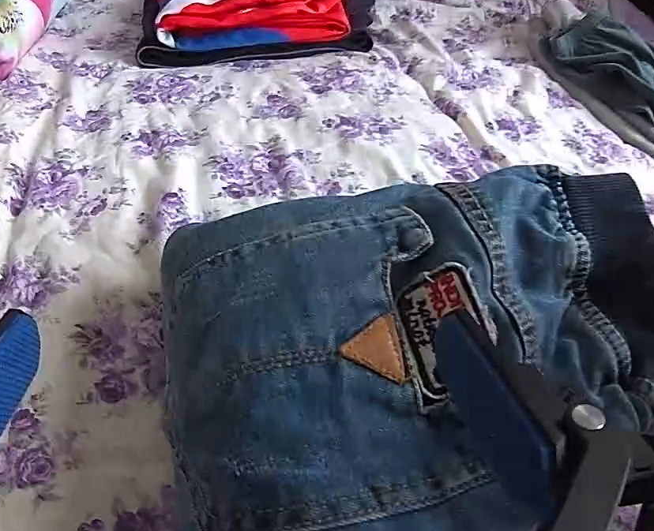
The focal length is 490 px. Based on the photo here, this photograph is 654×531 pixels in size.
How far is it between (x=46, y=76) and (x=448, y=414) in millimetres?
474

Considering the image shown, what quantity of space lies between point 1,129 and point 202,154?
6.75 inches

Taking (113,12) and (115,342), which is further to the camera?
(113,12)

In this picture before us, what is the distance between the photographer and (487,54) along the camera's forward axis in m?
0.54

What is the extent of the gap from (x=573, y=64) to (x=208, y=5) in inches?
16.84

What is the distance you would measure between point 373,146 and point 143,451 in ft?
0.85

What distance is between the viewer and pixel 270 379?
0.492 feet

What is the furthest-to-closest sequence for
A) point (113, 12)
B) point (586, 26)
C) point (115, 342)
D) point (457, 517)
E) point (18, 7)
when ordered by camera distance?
point (113, 12) > point (586, 26) > point (18, 7) > point (115, 342) > point (457, 517)

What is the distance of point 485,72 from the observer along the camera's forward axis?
1.607 ft

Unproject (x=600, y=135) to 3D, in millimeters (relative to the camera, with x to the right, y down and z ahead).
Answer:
(278, -113, 418)

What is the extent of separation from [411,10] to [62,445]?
2.105 feet

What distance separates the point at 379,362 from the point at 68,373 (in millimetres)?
147

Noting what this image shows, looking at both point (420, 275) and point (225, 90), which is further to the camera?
point (225, 90)

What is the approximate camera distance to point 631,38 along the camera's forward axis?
46.7 centimetres

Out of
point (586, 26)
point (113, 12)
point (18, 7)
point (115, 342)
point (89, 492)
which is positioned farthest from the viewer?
point (113, 12)

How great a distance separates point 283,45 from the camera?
472mm

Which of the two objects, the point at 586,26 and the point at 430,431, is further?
the point at 586,26

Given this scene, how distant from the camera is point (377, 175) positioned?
33.1 cm

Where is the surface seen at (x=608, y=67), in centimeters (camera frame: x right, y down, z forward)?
(33.0, -20.0, 45.1)

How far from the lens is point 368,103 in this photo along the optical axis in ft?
1.35

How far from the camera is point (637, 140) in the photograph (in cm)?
40.8

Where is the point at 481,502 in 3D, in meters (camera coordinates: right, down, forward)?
(0.048, 0.071, 0.127)

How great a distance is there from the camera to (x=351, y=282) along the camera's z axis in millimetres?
170
